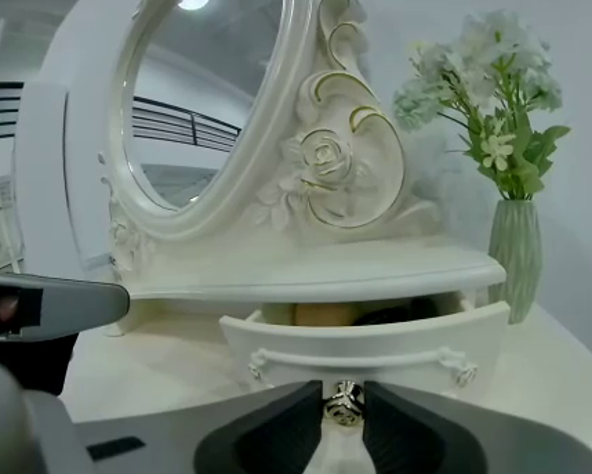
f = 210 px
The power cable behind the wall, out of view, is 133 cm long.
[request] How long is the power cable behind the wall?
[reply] 133 cm
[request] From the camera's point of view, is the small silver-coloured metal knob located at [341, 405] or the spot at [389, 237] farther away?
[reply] The spot at [389, 237].
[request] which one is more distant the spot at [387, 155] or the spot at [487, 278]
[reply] The spot at [387, 155].
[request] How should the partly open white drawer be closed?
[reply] Push its front in gently
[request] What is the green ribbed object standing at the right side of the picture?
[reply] A vase
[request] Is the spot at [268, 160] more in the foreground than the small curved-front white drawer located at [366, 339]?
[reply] No.
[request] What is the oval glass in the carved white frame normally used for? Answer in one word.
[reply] Reflection
